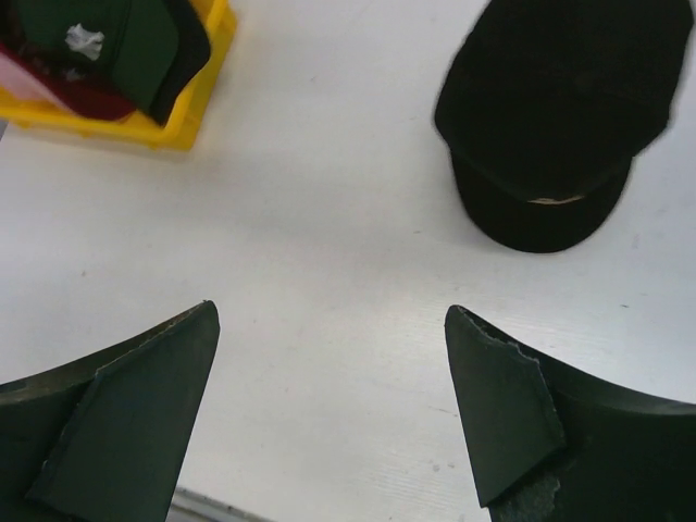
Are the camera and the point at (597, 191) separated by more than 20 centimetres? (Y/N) Y
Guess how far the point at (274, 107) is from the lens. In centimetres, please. Approx. 57.4 centimetres
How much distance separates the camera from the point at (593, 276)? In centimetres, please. Approx. 43.6 centimetres
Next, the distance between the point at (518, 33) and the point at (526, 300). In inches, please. Approx. 10.4 inches
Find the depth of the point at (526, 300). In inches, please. Approx. 17.5 inches
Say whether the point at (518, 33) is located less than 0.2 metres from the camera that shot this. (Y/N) N
